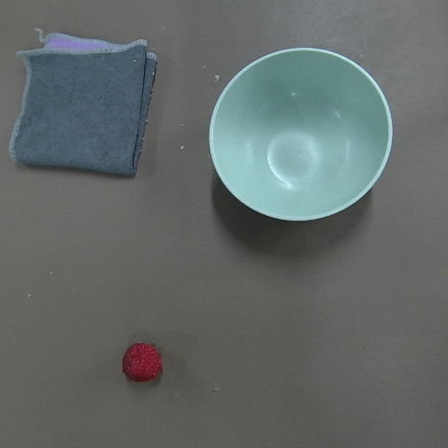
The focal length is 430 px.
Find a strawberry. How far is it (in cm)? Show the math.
Location: (141, 361)
Edges: (122, 362), (161, 362)
Apparent size = 161 - 122 = 39 px
Physical size ~ 3.0 cm
Depth = focal length * physical size / apparent size = 430 * 3.0 / 39 = 33.1 cm
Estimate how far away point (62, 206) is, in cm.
40.1
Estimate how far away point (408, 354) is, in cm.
33.7
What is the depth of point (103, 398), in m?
0.37
